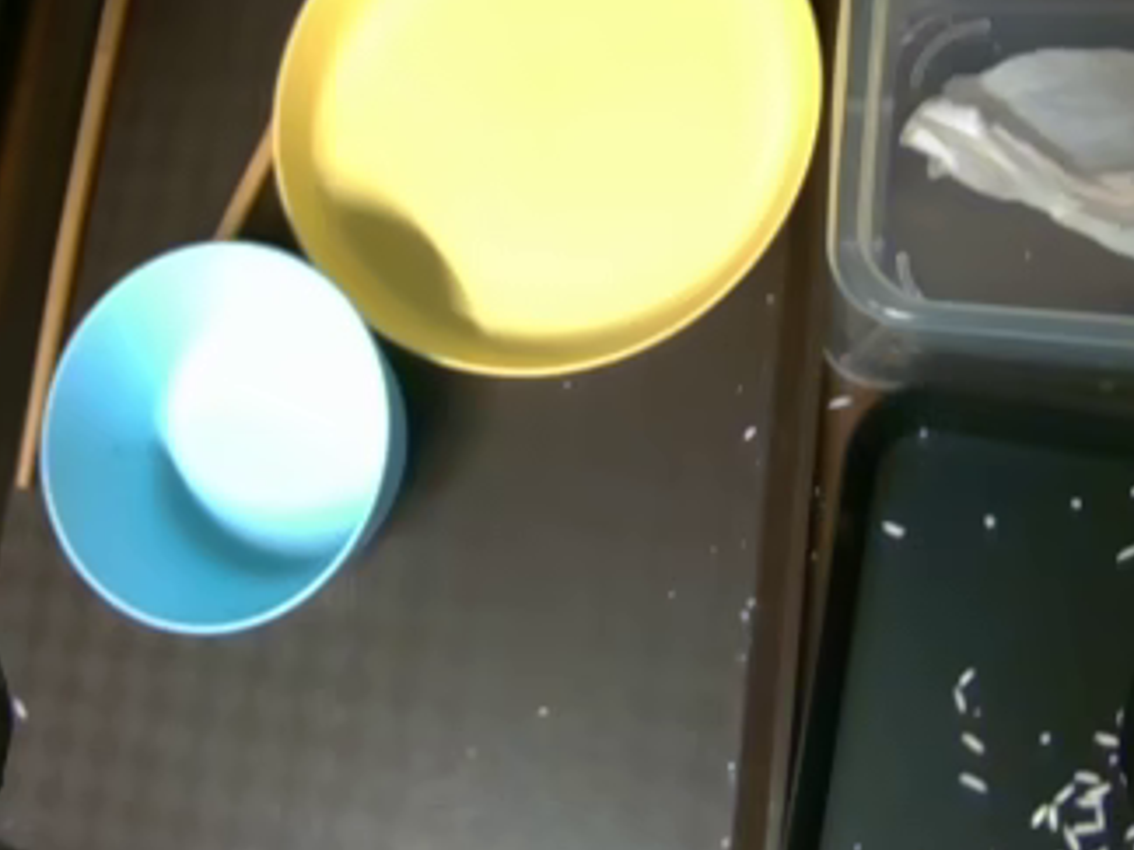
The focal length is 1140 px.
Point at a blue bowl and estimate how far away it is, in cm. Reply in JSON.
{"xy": [222, 445], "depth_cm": 39.7}
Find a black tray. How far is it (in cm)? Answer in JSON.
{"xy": [463, 760], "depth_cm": 35.8}
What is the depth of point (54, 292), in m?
0.42
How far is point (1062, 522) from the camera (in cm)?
33.0
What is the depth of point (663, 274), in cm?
37.2
